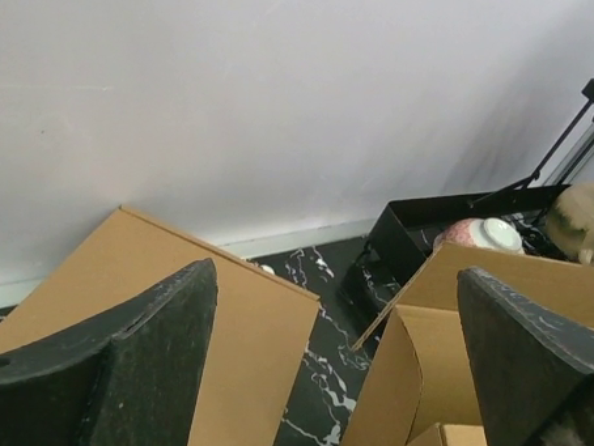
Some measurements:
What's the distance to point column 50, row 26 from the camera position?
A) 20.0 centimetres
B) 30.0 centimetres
B
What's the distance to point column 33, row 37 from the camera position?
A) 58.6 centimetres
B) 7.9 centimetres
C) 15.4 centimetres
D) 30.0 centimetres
D
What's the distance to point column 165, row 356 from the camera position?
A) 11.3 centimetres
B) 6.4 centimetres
A
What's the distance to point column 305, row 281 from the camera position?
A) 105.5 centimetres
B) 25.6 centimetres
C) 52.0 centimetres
C
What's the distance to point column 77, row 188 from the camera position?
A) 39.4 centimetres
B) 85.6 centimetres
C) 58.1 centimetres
A
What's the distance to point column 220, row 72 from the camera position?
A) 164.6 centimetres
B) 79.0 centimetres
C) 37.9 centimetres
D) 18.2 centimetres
C
